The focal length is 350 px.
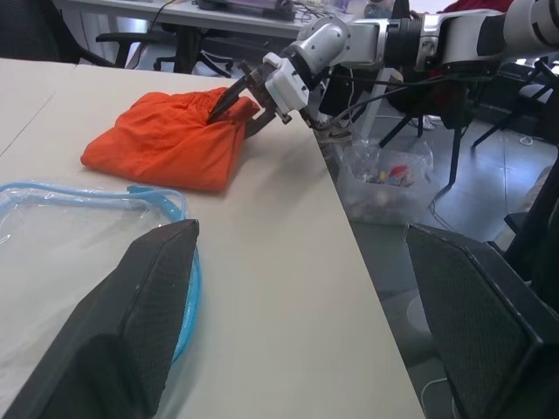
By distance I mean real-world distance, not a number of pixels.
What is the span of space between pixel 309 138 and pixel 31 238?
377 millimetres

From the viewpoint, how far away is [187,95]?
1.664 feet

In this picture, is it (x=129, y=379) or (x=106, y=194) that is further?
(x=106, y=194)

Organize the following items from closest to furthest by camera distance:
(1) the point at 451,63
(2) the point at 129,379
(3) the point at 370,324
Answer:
1. (2) the point at 129,379
2. (3) the point at 370,324
3. (1) the point at 451,63

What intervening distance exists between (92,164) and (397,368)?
1.239 feet

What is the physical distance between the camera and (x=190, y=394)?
22.9 cm

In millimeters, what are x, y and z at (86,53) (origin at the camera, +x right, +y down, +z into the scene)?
(-591, -482, 1041)

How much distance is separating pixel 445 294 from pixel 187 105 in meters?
0.477

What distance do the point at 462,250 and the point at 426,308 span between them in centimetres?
2.2

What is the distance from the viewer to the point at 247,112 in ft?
1.525

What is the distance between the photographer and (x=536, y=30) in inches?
13.05

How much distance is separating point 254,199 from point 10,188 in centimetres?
25.8

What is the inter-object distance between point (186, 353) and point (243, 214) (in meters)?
0.168

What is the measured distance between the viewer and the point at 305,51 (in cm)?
40.5

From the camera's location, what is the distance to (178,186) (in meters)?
0.403

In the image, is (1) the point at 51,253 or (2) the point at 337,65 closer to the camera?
(1) the point at 51,253

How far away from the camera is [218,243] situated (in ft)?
1.119

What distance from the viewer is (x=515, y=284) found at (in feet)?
0.216

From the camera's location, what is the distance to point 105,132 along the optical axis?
0.459 m

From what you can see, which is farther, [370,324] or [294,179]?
[294,179]

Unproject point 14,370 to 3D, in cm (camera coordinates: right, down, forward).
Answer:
(-17.5, 10.6, 22.4)

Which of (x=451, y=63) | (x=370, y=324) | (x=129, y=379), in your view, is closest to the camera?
(x=129, y=379)

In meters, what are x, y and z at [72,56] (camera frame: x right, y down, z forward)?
(-0.617, -0.462, 1.014)
